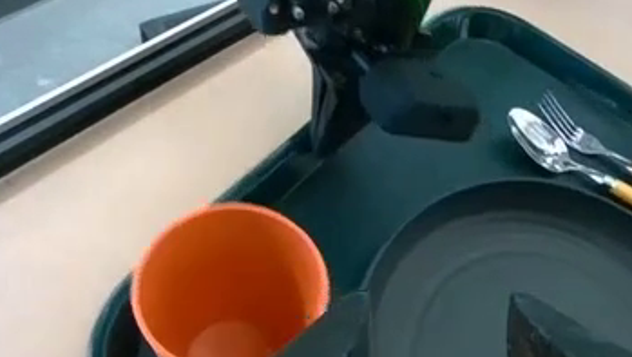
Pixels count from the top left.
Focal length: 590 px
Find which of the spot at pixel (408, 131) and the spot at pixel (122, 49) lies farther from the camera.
spot at pixel (122, 49)
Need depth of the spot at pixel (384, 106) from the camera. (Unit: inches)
12.2
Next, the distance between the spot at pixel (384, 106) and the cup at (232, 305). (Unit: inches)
5.9
